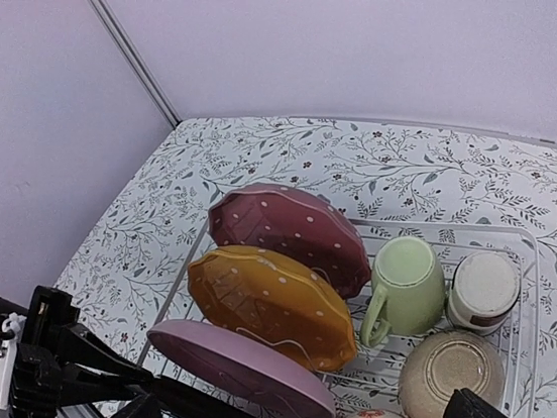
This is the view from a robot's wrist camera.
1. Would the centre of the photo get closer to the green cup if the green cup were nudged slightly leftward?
yes
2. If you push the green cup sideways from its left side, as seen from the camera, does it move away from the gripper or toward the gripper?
away from the gripper
